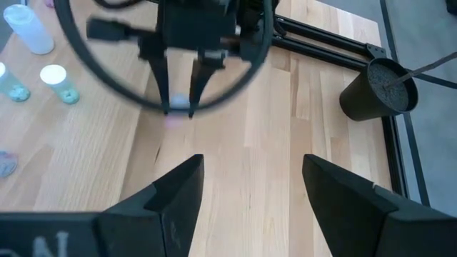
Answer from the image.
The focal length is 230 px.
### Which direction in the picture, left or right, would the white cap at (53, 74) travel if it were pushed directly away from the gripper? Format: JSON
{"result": "left"}

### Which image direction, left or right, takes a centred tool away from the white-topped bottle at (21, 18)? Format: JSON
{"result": "right"}

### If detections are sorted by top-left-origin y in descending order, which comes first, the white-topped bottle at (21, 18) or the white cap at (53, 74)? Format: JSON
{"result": "the white cap"}

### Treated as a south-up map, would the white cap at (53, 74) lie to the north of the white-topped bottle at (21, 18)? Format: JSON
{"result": "yes"}

